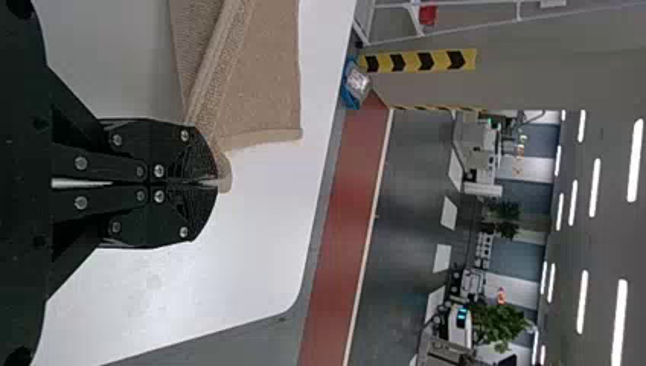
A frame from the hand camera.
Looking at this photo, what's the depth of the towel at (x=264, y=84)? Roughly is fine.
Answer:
38 cm
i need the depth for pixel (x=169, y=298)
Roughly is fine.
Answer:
32 cm
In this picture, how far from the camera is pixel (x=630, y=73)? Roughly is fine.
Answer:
181 cm
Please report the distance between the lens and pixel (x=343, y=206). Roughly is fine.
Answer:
255 cm
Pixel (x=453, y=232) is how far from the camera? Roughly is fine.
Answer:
768 cm
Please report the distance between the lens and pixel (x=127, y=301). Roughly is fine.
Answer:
28 cm
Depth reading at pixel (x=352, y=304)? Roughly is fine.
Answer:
294 cm
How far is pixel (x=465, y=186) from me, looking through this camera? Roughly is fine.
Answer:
848 cm
